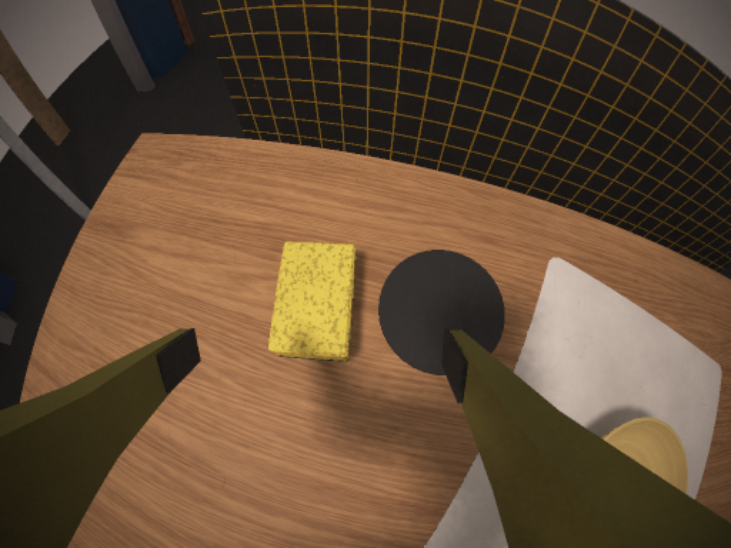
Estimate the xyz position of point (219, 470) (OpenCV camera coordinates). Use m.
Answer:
(-0.113, 0.151, 0.204)

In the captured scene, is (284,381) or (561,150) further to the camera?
(561,150)

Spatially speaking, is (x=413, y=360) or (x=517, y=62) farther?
(x=517, y=62)

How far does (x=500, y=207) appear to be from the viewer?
29.6 centimetres

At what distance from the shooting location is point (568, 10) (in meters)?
0.255

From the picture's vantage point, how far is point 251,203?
11.62 inches

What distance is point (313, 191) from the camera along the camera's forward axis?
11.80 inches

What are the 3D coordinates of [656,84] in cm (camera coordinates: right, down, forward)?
(41.4, -27.0, 27.9)

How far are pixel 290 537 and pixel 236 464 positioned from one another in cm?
7.0

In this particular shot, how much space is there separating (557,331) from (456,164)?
0.424m

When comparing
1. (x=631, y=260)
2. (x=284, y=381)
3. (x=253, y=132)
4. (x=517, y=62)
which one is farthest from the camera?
(x=253, y=132)

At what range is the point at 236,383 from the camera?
0.759 ft

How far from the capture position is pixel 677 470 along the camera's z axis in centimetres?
15.9

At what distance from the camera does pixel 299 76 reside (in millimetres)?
474

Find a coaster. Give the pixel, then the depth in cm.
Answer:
(439, 304), 25.4 cm

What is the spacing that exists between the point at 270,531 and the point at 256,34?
62.0cm

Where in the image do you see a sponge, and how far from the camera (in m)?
(314, 301), 0.228 m

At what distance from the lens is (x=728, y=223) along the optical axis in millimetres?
396

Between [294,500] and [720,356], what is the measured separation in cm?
50.4
